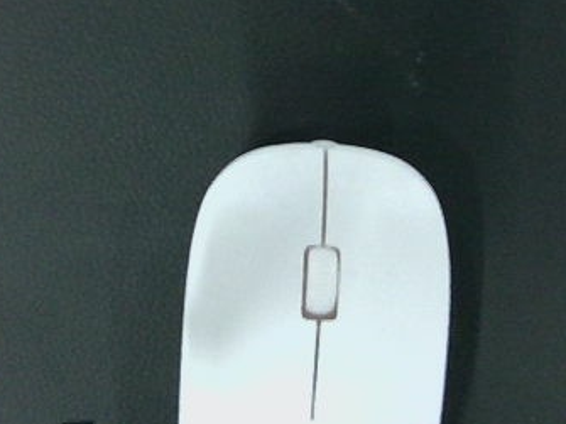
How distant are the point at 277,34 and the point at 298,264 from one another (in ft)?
0.168

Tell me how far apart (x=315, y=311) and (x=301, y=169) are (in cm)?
3.1

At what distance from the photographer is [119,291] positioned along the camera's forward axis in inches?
7.60

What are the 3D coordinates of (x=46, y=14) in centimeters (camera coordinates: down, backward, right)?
(-4.4, -17.1, -5.2)

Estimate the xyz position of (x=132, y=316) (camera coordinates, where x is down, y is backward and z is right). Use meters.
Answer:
(0.026, -0.195, -0.037)

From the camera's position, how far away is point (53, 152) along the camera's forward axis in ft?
0.595

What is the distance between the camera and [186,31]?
173 mm

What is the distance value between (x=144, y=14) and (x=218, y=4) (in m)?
0.017

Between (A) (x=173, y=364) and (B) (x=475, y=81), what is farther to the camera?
(A) (x=173, y=364)

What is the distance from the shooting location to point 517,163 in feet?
0.607

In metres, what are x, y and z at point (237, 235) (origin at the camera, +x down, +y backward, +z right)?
(0.005, -0.171, -0.010)

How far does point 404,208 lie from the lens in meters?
0.174

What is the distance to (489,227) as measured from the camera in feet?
0.624

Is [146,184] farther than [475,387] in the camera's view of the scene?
No

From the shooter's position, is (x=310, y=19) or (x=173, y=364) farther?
(x=173, y=364)

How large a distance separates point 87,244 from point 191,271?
3.2 centimetres

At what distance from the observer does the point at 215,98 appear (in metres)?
0.178

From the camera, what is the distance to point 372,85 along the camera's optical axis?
0.178m

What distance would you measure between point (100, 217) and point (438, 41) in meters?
0.089

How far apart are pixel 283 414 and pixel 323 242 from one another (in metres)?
0.040

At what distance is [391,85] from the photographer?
0.584 ft
